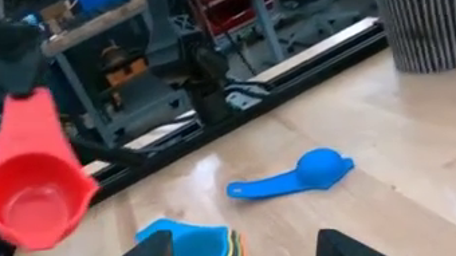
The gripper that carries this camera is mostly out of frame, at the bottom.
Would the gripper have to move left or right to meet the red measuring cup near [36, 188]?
The red measuring cup near [36, 188]? left.
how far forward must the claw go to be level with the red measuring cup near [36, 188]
Approximately 15.0 cm.
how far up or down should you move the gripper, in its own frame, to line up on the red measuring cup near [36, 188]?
The gripper should go 4.7 cm down.
